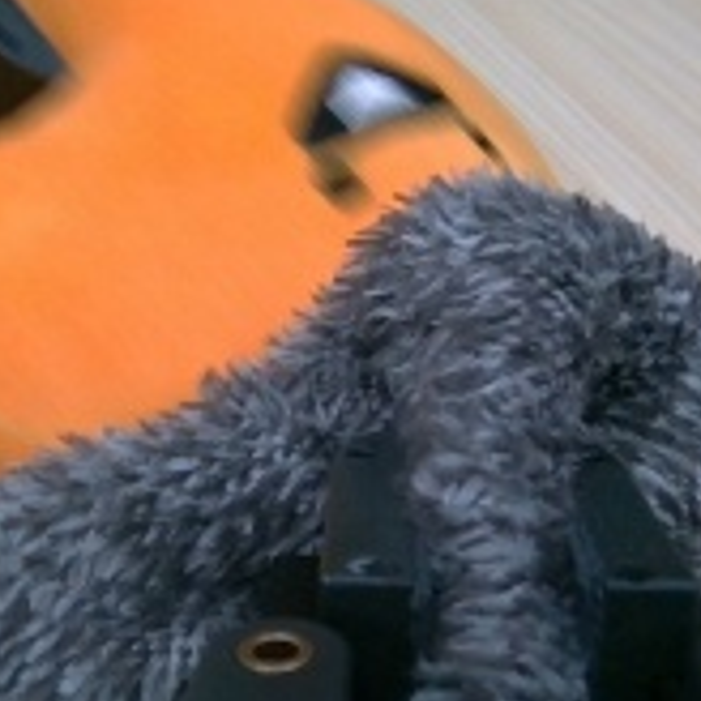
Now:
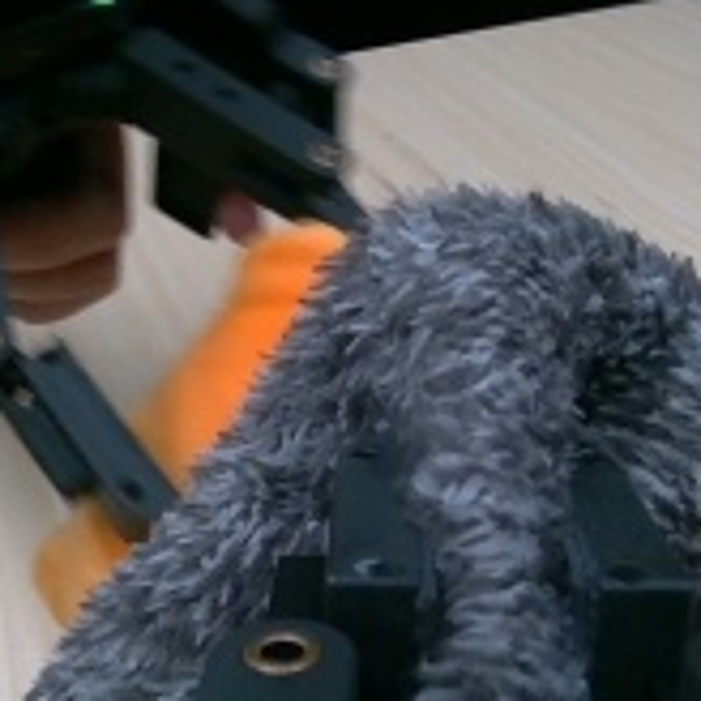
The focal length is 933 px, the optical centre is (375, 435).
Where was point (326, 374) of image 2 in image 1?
moved
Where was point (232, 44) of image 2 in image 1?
moved
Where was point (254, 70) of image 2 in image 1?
moved
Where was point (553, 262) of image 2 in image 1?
moved
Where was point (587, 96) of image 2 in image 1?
out of view
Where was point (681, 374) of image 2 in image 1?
moved
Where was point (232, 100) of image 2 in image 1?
out of view
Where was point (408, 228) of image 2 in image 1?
moved
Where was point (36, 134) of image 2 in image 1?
out of view
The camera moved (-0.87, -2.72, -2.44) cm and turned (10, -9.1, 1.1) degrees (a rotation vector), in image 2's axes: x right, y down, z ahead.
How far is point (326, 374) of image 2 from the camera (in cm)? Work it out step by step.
Same point in image 1: it moved, so can't triangulate
Depth ≈ 9.8 cm
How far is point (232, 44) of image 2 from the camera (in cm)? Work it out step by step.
Same point in image 1: it moved, so can't triangulate
Depth ≈ 19.3 cm
